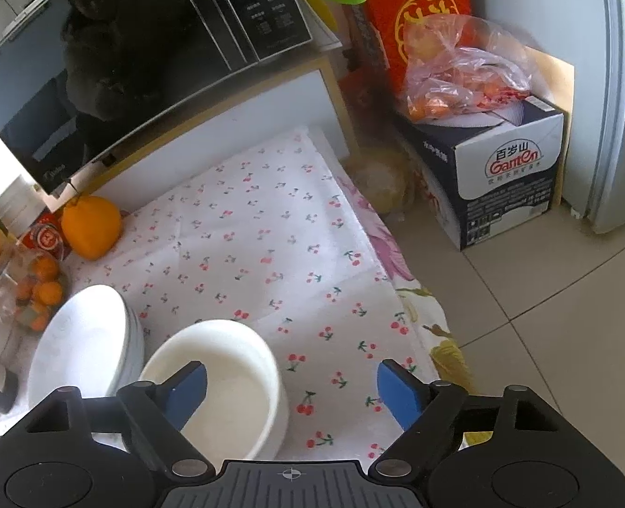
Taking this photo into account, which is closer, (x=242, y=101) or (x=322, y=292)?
(x=322, y=292)

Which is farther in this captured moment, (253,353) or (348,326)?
(348,326)

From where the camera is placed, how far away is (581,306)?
47.8cm

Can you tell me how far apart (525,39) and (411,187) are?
0.400m

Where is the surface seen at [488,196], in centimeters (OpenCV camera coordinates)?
(30.7, -10.5, 55.0)

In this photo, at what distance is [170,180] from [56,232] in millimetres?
214

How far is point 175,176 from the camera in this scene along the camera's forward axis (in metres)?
0.513

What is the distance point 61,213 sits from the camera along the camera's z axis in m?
0.494

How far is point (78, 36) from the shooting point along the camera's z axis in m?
0.303

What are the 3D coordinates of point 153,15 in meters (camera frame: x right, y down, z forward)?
(-0.189, -0.303, 0.325)

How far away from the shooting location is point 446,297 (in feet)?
1.956

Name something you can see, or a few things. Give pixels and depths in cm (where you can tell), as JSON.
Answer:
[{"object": "bowl", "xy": [222, 380]}, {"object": "plates", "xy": [82, 348], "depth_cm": 31.3}, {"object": "Ganten box", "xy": [506, 169], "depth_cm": 51.2}]

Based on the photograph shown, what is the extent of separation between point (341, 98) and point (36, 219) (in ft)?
1.711

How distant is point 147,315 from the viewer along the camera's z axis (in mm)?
340

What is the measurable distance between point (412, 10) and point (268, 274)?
20.50 inches

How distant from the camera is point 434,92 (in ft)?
1.613

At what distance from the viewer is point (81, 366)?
0.296 m

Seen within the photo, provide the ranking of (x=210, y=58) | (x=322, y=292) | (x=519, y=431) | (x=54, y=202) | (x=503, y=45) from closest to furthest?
(x=519, y=431) < (x=322, y=292) < (x=210, y=58) < (x=503, y=45) < (x=54, y=202)
